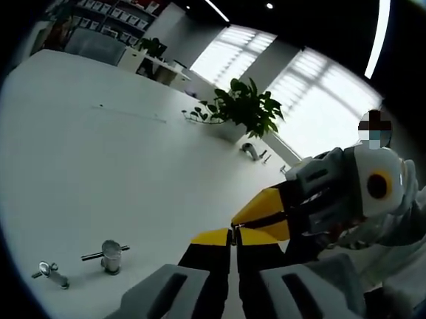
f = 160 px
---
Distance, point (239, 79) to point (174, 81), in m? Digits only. 1.365
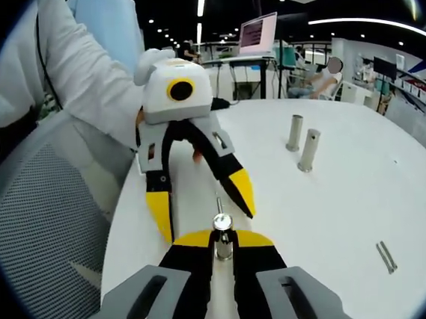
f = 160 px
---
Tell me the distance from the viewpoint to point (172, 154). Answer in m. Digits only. 0.289
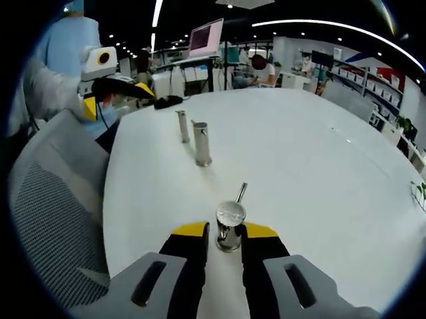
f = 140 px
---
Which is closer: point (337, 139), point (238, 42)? point (337, 139)
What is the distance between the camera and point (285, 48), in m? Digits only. 3.595
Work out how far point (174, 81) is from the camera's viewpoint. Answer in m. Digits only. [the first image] 2.967
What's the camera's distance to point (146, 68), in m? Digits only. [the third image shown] 2.431
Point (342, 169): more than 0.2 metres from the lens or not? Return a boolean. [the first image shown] False
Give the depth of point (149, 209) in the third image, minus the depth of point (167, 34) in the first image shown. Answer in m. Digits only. -3.588
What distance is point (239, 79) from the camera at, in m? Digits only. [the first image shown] 2.802
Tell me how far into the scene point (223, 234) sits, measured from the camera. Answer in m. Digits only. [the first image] 0.100
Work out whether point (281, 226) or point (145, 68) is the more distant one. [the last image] point (145, 68)
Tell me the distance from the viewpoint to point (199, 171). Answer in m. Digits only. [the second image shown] 0.240
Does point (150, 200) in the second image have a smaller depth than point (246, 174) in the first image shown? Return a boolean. True
